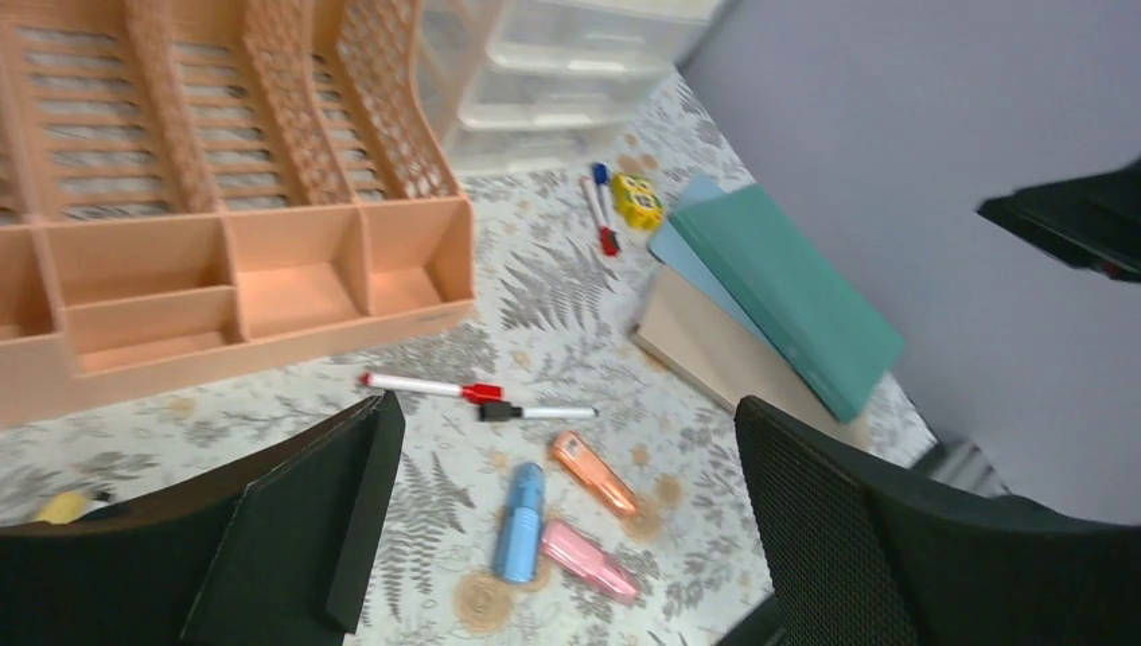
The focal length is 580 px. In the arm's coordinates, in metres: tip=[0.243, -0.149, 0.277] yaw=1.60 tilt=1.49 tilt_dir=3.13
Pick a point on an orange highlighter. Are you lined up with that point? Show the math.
Orange highlighter: at (580, 460)
Going straight down, the gripper lands at: (352, 585)
Offset right in the picture ≈ 0.150 m
Offset up in the picture ≈ 0.104 m
Picture right, in the arm's axes = (cos(yaw), sin(yaw)) = (cos(1.60), sin(1.60)) = (-0.029, 1.000)
Picture up, in the arm's axes = (-sin(yaw), cos(yaw)) = (-1.000, -0.029)
Move = offset right * picture right + offset up * picture up = 0.150 * (-0.029, 1.000) + 0.104 * (-1.000, -0.029) = (-0.108, 0.147) m
Goal = tip + move = (0.243, -0.149) + (-0.108, 0.147) = (0.135, -0.002) m
Length of the move = sqrt((-0.108)^2 + 0.147^2) = 0.182 m
Lined up (within 0.02 m)? 0.182 >= 0.02, so no
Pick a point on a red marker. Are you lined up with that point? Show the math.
Red marker: at (481, 393)
Going straight down, the gripper lands at: (352, 585)
Offset right in the picture ≈ 0.064 m
Offset up in the picture ≈ 0.141 m
Picture right, in the arm's axes = (cos(yaw), sin(yaw)) = (cos(1.60), sin(1.60)) = (-0.029, 1.000)
Picture up, in the arm's axes = (-sin(yaw), cos(yaw)) = (-1.000, -0.029)
Move = offset right * picture right + offset up * picture up = 0.064 * (-0.029, 1.000) + 0.141 * (-1.000, -0.029) = (-0.143, 0.060) m
Goal = tip + move = (0.243, -0.149) + (-0.143, 0.060) = (0.100, -0.089) m
Length of the move = sqrt((-0.143)^2 + 0.060^2) = 0.155 m
Lined up (within 0.02 m)? 0.155 >= 0.02, so no
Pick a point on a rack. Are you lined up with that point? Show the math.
Rack: at (168, 84)
Going straight down, the gripper lands at: (352, 585)
Offset right in the picture ≈ -0.202 m
Offset up in the picture ≈ 0.305 m
Picture right, in the arm's axes = (cos(yaw), sin(yaw)) = (cos(1.60), sin(1.60)) = (-0.029, 1.000)
Picture up, in the arm's axes = (-sin(yaw), cos(yaw)) = (-1.000, -0.029)
Move = offset right * picture right + offset up * picture up = -0.202 * (-0.029, 1.000) + 0.305 * (-1.000, -0.029) = (-0.299, -0.211) m
Goal = tip + move = (0.243, -0.149) + (-0.299, -0.211) = (-0.056, -0.360) m
Length of the move = sqrt((-0.299)^2 + (-0.211)^2) = 0.366 m
Lined up (within 0.02 m)? 0.366 >= 0.02, so no
